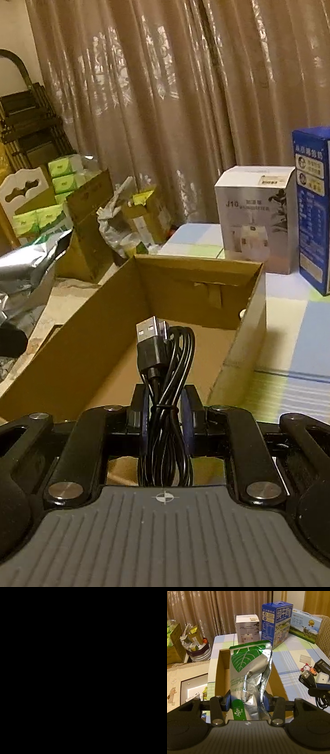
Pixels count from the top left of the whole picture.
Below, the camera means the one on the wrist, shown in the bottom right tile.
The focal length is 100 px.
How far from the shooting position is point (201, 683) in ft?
2.495

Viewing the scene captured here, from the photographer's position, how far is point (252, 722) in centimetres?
6.2

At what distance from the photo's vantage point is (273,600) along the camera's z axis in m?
1.235

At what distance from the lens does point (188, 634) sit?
94.1 cm

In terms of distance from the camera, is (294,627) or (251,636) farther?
(294,627)

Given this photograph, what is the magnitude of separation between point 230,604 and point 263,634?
109.9cm

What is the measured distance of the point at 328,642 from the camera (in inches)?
34.09

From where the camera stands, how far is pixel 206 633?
1563mm

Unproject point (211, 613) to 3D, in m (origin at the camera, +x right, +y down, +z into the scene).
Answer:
(-0.566, -0.895, 1.317)

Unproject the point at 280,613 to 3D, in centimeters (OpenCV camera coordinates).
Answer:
(17.3, -31.8, 46.8)

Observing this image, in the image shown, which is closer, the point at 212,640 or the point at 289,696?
the point at 289,696

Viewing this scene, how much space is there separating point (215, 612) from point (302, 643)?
128.4cm

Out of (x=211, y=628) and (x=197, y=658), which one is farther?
(x=211, y=628)

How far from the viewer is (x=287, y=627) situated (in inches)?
24.32

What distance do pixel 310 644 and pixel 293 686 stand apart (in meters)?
0.447

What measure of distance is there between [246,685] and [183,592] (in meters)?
1.708

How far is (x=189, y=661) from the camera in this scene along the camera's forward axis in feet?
3.764

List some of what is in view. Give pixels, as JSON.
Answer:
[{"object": "open box", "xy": [222, 668]}]
